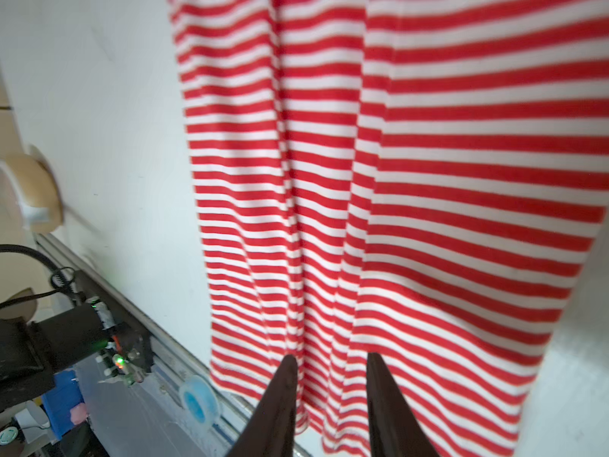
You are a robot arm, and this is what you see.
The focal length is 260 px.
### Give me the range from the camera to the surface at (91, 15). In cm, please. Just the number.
24.1

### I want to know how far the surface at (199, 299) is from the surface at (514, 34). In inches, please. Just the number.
10.6

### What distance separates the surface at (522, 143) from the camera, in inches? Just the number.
3.2

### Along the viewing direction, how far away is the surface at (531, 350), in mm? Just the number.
99

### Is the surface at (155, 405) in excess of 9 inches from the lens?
yes

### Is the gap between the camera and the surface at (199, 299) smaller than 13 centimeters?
no

